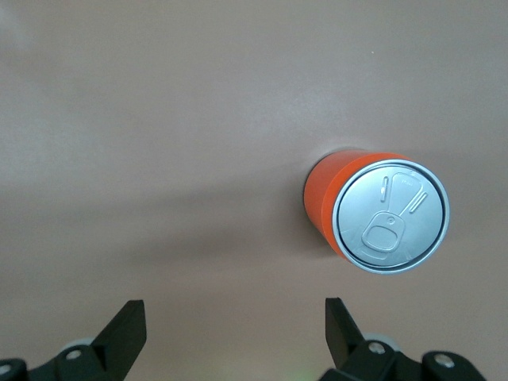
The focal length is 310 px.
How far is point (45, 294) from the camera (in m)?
0.67
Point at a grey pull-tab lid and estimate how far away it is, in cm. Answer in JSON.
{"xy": [390, 221], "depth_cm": 43.0}
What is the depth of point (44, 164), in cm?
62.0
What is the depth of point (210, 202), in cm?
63.4
